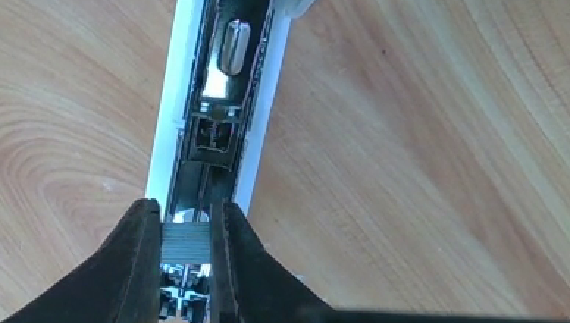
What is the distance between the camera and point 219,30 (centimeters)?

Around 13.2 cm

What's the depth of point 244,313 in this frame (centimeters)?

Around 8.2 cm

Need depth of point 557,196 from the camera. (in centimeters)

Around 20.0 cm

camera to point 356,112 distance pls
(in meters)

Around 0.184 m

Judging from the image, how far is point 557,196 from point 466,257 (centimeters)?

Around 3.1 cm

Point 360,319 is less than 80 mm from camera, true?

Yes

